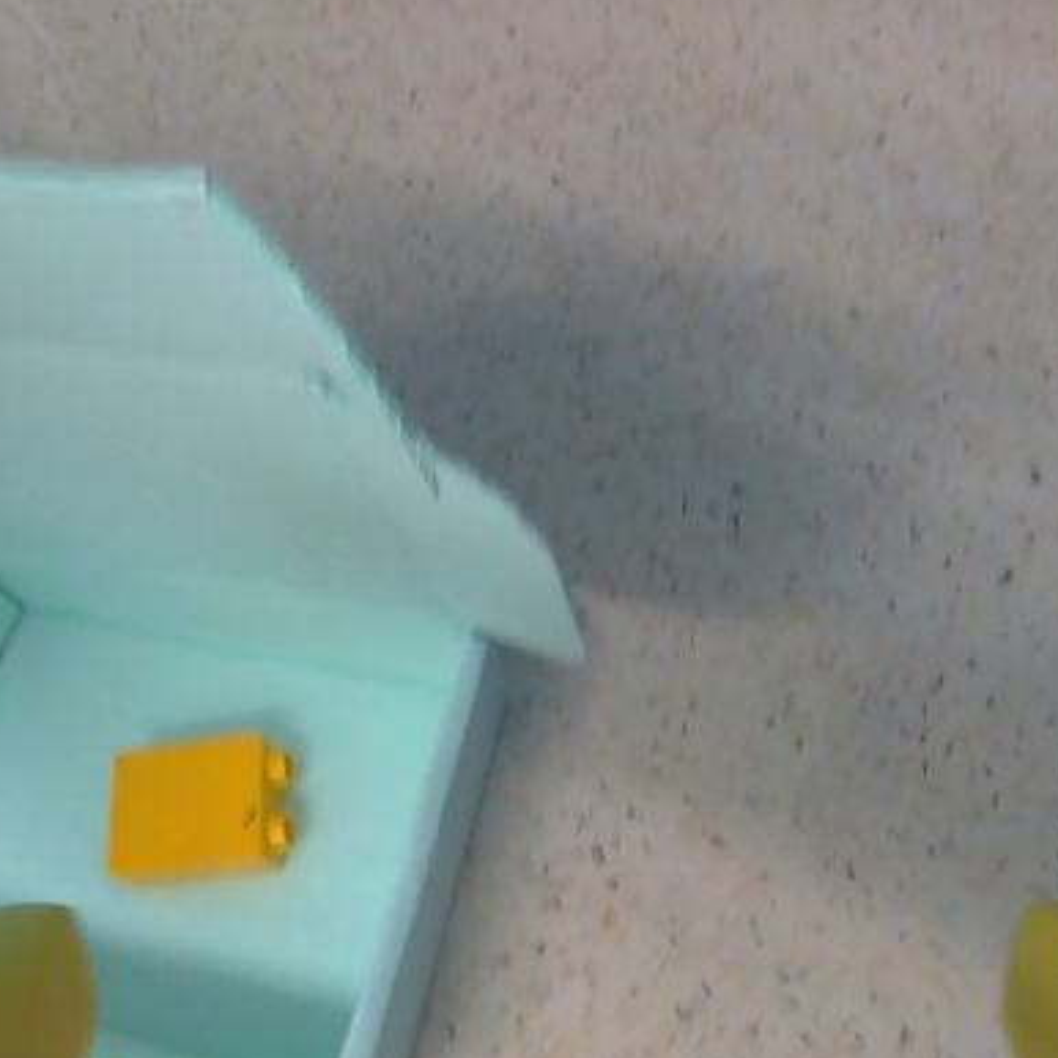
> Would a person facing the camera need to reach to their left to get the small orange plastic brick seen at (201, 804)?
No.
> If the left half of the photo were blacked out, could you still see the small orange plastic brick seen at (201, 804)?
No.
